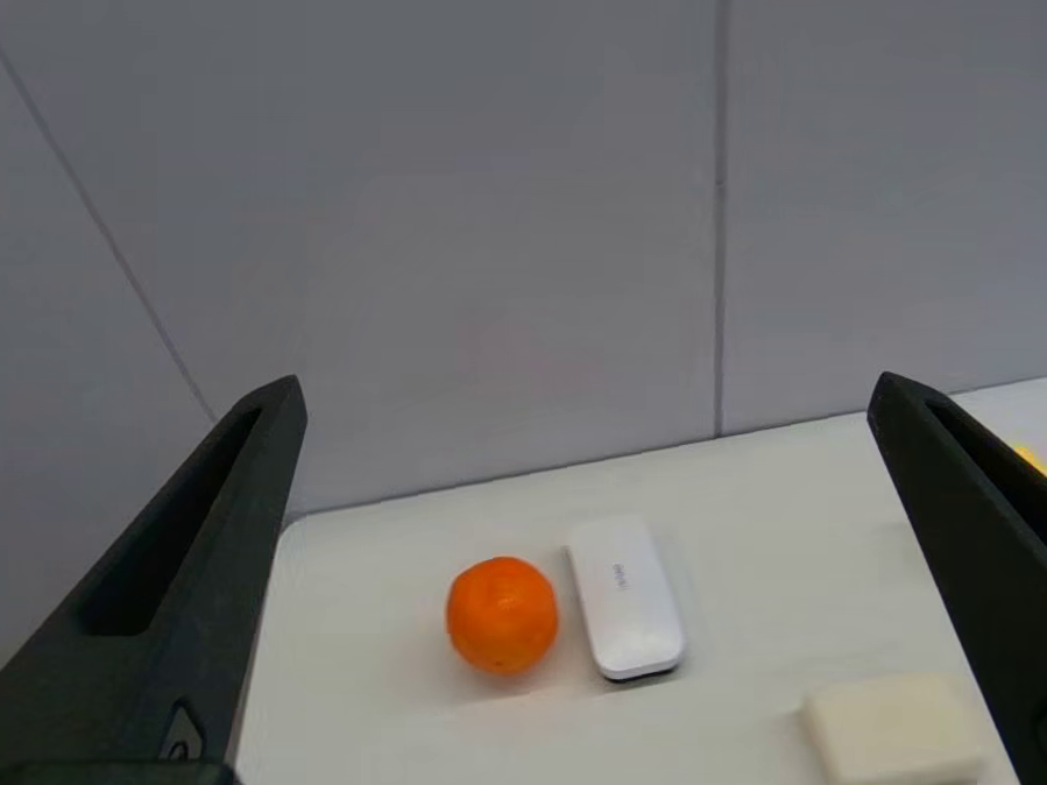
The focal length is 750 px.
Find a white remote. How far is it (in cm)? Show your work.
Position in the image: (630, 613)
Opposite edges: (582, 607), (669, 586)
Size in the image = √((669 − 582)² + (607 − 586)²) = 89 px
Actual size ≈ 6.2 cm
Depth = focal length × actual size ÷ size in the image = 750 × 6.2 ÷ 89 = 52.2 cm
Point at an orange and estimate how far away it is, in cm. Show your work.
Position in the image: (501, 598)
Opposite edges: (501, 557), (501, 673)
Size in the image = 673 − 557 = 116 px
Actual size ≈ 7.6 cm
Depth = focal length × actual size ÷ size in the image = 750 × 7.6 ÷ 116 = 49.1 cm
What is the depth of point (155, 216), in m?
0.47
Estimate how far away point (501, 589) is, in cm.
49.1
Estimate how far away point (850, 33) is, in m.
0.45
